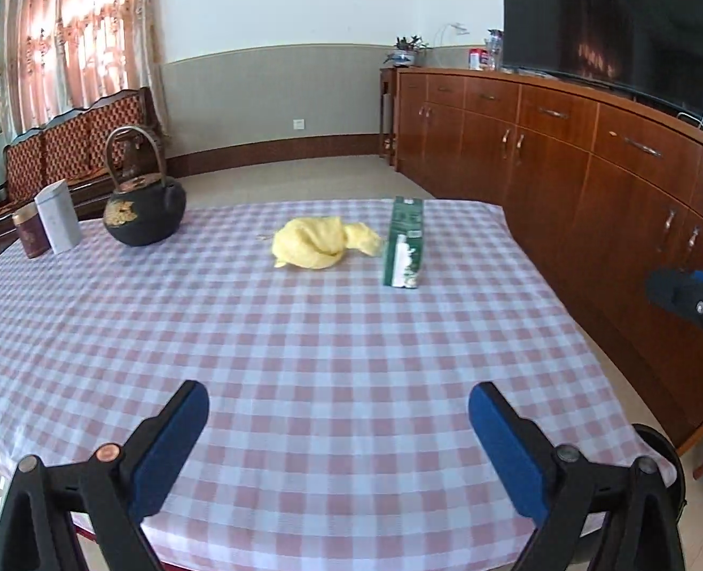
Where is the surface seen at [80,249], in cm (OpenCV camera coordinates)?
(-49.4, -7.0, 44.5)

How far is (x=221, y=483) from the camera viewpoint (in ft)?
0.57

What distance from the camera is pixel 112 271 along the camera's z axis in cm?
38.4

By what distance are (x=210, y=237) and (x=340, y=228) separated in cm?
22.3

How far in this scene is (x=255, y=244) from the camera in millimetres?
431

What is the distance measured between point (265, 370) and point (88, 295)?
0.985ft

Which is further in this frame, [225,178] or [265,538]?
[225,178]

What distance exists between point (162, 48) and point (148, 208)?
7.965 ft

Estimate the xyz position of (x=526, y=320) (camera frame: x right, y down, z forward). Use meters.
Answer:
(0.181, 0.035, 0.301)

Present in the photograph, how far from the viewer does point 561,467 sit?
0.06 meters

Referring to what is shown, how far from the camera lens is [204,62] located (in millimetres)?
1870

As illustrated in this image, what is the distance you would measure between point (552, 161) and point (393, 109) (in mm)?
1447

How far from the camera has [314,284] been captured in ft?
1.16

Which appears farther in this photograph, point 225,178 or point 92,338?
point 225,178

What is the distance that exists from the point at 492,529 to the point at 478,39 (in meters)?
2.34

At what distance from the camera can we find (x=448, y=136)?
5.038 ft

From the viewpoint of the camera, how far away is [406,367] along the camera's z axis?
259 millimetres

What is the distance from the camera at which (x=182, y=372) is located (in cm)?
25.0

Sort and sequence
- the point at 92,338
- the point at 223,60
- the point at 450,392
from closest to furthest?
the point at 450,392 < the point at 92,338 < the point at 223,60

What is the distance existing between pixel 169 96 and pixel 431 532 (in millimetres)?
2815

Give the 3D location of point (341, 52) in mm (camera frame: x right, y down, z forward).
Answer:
(-51, -1837, 2100)

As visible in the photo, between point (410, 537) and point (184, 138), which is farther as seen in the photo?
point (184, 138)

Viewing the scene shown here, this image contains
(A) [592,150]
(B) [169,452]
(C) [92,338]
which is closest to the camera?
(B) [169,452]
